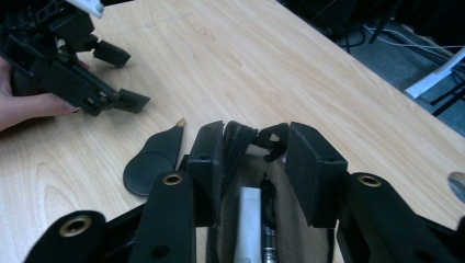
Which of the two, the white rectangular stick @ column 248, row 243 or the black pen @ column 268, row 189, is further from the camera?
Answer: It's the black pen.
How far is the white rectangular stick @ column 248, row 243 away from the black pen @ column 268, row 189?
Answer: About 61 mm apart.
